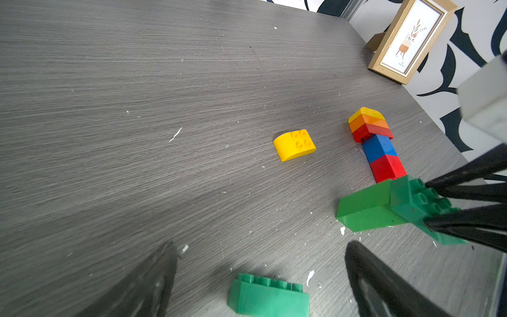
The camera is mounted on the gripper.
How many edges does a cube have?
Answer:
Twelve edges
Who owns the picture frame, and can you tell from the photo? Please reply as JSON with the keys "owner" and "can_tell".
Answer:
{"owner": null, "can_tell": false}
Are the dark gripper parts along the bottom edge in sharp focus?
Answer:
No, they look blurry.
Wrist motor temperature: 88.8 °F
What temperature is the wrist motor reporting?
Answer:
88.8 °F
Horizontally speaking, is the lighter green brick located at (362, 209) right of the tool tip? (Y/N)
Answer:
Y
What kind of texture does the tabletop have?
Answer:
It has a streaky, wood-like grain.
